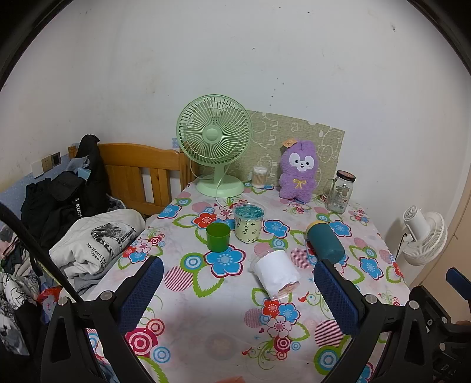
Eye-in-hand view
depth order the small green cup at (218, 236) vs the purple plush toy - farther ... purple plush toy
true distance the cotton-swab tub at (259, 176) to the purple plush toy at (298, 171) (inches) ... 5.9
foreground pick, the flowered tablecloth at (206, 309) vs the green desk fan ... flowered tablecloth
the cotton-swab tub/the teal cup at (325, 241) closer to camera ... teal cup
3D distance between the flowered tablecloth and the small green cup at (218, 236) (inches) ... 6.6
